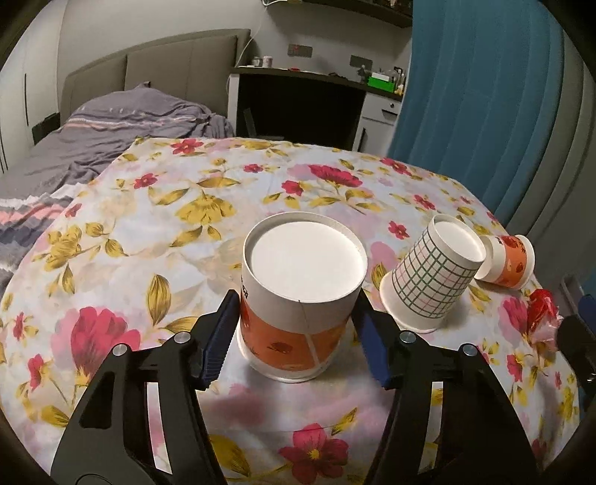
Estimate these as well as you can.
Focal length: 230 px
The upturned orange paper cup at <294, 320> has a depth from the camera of 83 mm.
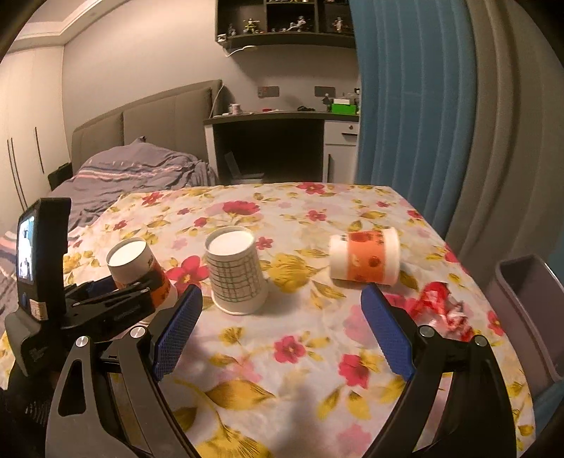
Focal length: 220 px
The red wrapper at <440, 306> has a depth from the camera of 164 mm.
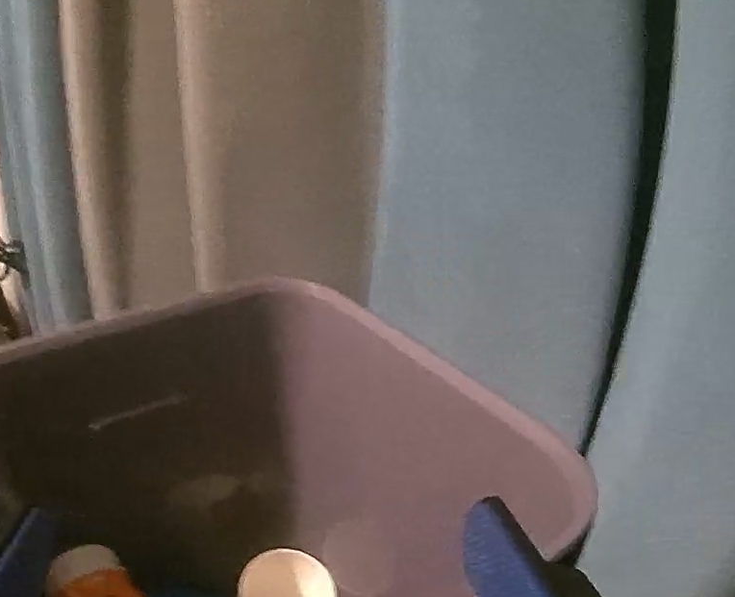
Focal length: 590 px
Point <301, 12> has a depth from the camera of 291 mm.
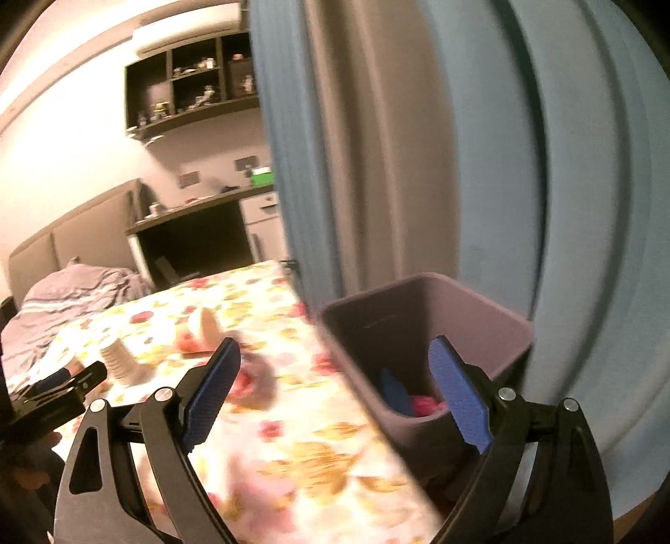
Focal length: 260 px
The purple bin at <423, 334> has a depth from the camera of 462 mm.
